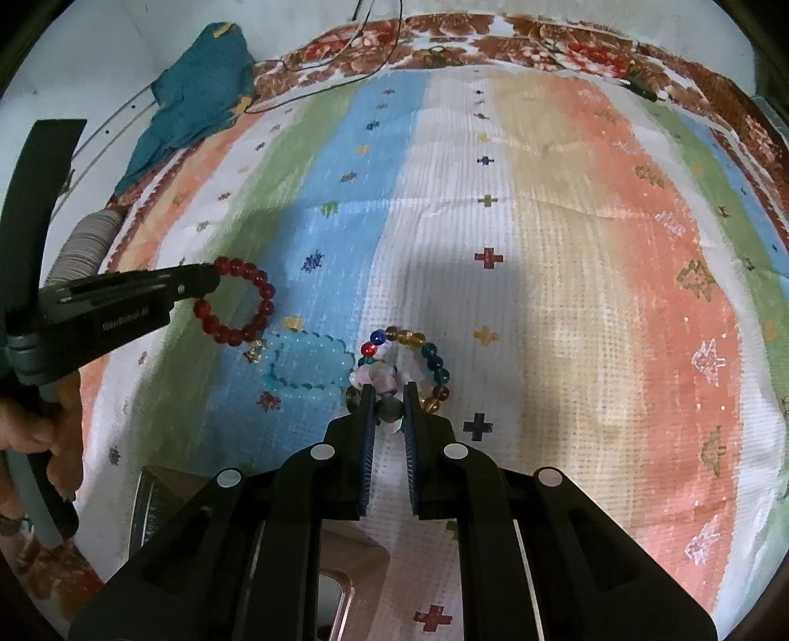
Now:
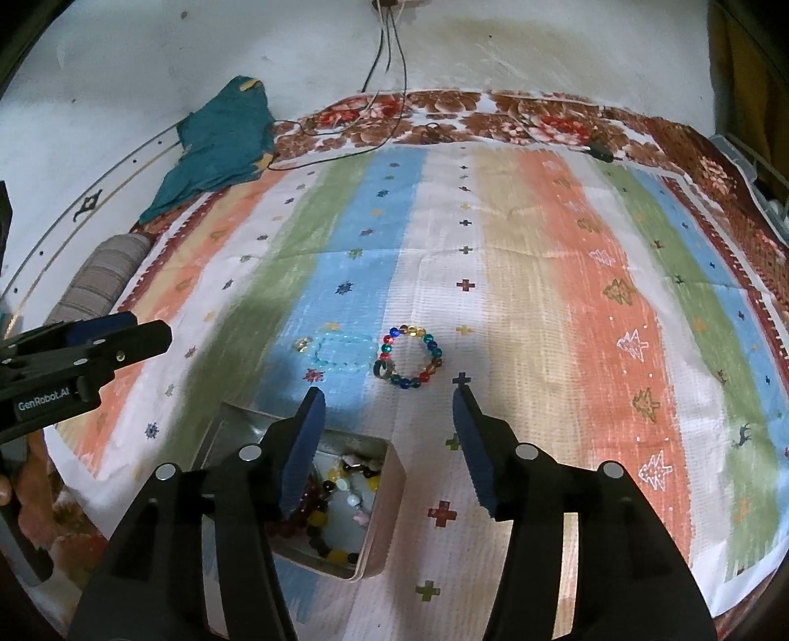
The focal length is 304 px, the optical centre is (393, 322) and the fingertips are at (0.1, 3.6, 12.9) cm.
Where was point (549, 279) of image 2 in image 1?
[609, 253]
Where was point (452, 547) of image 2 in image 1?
out of view
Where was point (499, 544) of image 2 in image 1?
out of view
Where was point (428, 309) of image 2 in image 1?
[431, 299]
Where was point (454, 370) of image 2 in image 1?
[468, 407]
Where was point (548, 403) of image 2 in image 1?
[600, 462]
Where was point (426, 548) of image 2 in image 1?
out of view
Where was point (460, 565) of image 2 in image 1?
out of view
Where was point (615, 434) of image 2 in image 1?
[673, 503]
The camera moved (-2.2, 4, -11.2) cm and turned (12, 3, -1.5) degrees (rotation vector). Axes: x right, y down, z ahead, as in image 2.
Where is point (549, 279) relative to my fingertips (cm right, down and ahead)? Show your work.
Match in image 1: (609, 253)
Lens distortion: too large to triangulate
Depth by eye ≈ 31.1 cm
Right of the camera ≈ 17.7 cm
Down from the camera ≈ -4.9 cm
From the fingertips = (right, down, depth) − fingertips = (17.7, -4.9, 31.1) − (0.1, 3.6, 12.9) = (17.6, -8.5, 18.2) cm
Is that point where the fingertips would close? no
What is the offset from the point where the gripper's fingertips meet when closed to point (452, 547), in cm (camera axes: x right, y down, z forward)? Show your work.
Match in image 1: out of view, so can't triangulate
Depth by eye ≈ 16.6 cm
Right of the camera ≈ 4.1 cm
Down from the camera ≈ 15.6 cm
From the fingertips = (right, down, depth) − fingertips = (4.1, 15.6, 16.6) − (0.1, 3.6, 12.9) = (4.0, 12.0, 3.7) cm
Is that point where the fingertips would close? no
